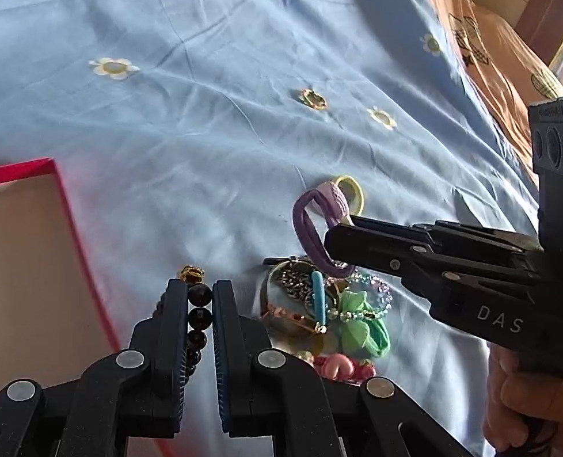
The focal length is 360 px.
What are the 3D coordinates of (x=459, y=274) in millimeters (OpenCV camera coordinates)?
(77, 20, 138)

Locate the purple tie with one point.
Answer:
(315, 225)

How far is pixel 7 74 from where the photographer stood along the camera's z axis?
0.780 feet

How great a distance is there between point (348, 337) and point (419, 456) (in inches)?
6.89

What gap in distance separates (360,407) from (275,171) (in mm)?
234

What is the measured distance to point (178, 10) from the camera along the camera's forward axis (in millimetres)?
357

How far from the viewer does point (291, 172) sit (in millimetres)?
294

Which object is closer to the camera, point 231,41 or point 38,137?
point 38,137

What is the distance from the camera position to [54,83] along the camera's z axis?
25.7cm

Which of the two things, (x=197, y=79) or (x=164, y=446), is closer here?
(x=164, y=446)

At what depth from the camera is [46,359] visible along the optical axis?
15.5 cm

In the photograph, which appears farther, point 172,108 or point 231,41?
point 231,41

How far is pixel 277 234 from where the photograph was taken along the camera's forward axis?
27.1 cm

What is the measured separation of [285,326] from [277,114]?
209mm

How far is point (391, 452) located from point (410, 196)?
0.33 m

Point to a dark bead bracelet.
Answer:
(199, 323)

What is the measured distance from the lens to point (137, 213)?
0.23 meters

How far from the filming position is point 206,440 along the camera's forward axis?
0.17 meters

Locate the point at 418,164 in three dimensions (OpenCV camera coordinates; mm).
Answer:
(167, -72, 400)
